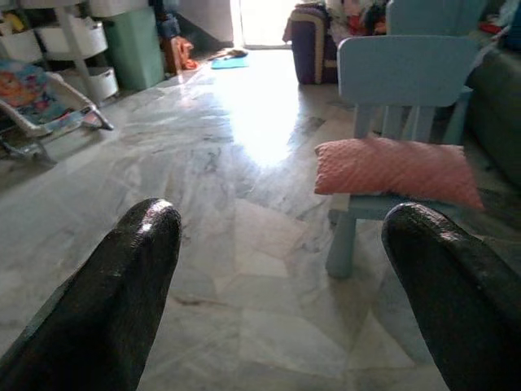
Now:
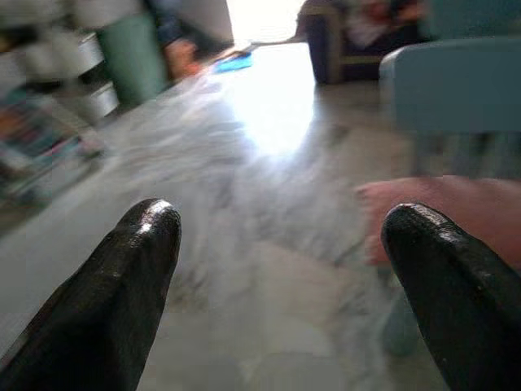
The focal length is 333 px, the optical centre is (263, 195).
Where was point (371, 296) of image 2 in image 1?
[324, 239]
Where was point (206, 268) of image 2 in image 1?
[191, 216]
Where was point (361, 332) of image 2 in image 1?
[312, 263]
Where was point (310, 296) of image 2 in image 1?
[275, 238]
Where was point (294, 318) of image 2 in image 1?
[260, 251]
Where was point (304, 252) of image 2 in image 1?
[273, 208]
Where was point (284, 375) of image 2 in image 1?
[248, 290]
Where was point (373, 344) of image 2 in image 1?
[320, 271]
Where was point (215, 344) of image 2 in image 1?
[195, 267]
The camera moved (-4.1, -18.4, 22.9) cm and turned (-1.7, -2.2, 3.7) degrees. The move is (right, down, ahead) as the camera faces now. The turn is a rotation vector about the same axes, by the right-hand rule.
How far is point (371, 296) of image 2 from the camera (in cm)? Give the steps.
In image 1: (324, 239)
Lens distortion: small
Without the rotation = (324, 239) rotated by (1.7, 2.2, -3.7) degrees = (339, 225)
Shift in y = 225 - 296 = -71 px
Pixels from centre = 225 - 195 = 30 px
Depth = (focal length * move down - pixels from centre * move ahead) / shift = (333 * (-18.4) - 30 * 22.9) / (-71) = (-6127.2 - 687) / (-71) = -6814.2 / (-71) = 96.0 cm
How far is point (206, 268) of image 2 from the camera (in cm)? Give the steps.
In image 1: (191, 216)
Lens distortion: small
Without the rotation = (191, 216) rotated by (1.7, 2.2, -3.7) degrees = (206, 210)
Shift in y = 210 - 268 = -58 px
Pixels from centre = 210 - 195 = 15 px
Depth = (focal length * move down - pixels from centre * move ahead) / shift = (333 * (-18.4) - 15 * 22.9) / (-58) = (-6127.2 - 343.5) / (-58) = -6470.7 / (-58) = 111.6 cm
